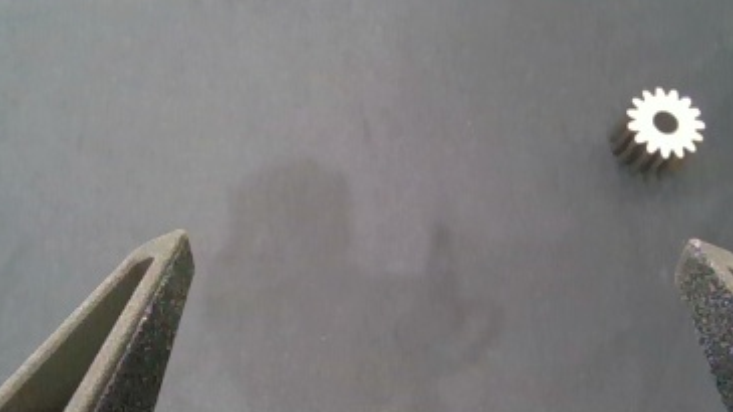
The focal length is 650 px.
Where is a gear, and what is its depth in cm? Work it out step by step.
Position in the image: (659, 133)
Endpoints: (642, 169), (679, 95)
Size in the image = √((679 − 642)² + (169 − 95)²) = 83 px
Actual size ≈ 4.5 cm
Distance from the camera = focal length × actual size ÷ size in the image = 650 × 4.5 ÷ 83 = 35.2 cm
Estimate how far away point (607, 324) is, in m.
0.346
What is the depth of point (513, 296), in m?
0.348
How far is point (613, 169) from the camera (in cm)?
37.4
